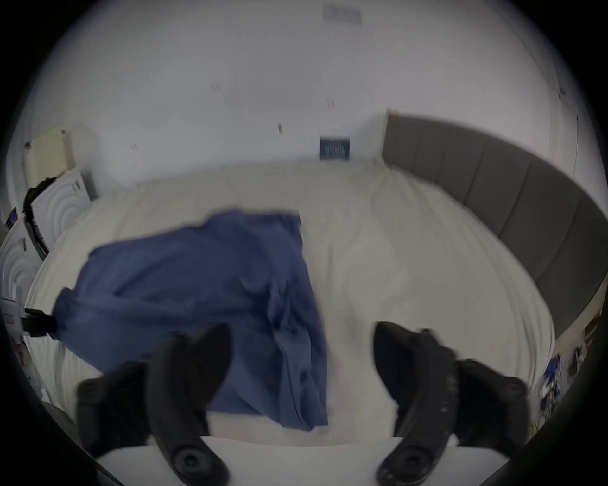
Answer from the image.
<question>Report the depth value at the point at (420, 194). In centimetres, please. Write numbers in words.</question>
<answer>Forty-eight centimetres</answer>
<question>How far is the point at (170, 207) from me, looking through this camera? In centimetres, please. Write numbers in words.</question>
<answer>Forty-six centimetres</answer>
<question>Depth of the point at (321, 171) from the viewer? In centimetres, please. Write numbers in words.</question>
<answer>Sixty-six centimetres</answer>
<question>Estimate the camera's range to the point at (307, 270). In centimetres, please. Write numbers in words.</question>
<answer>Twenty-nine centimetres</answer>
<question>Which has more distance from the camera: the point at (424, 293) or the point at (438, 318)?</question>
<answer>The point at (424, 293)</answer>
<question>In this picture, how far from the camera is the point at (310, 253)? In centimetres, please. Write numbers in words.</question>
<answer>Thirty-one centimetres</answer>
